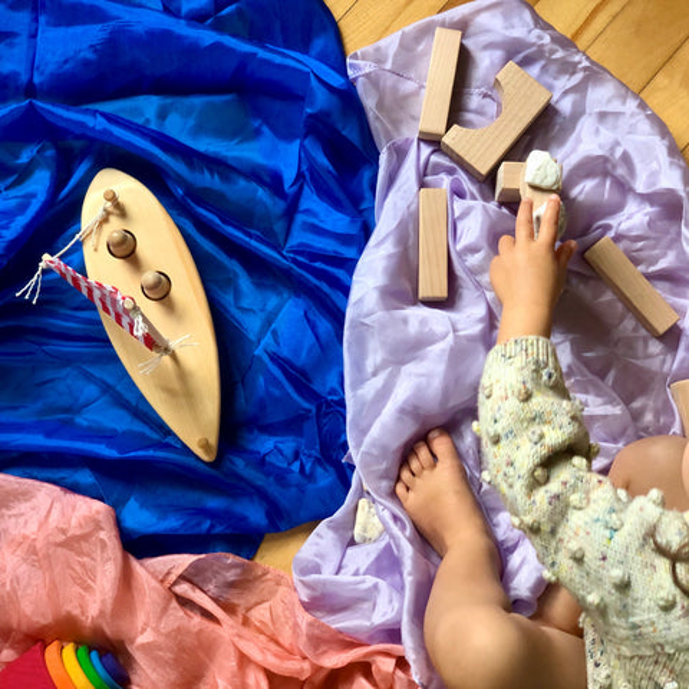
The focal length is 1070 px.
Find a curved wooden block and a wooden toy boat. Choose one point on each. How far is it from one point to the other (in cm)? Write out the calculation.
Curved wooden block: pixel (504, 125), depth ≈ 118.1 cm
Wooden toy boat: pixel (161, 300), depth ≈ 119.7 cm
Gap across the image ≈ 42.6 cm
Depth gap = 119.7 - 118.1 = 1.6 cm
Distance = √(gap across the image² + depth gap²) = √(42.6² + 1.6²) = 42.6 cm
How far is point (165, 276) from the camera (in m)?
1.20
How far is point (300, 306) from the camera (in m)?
1.23
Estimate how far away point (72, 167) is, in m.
1.26
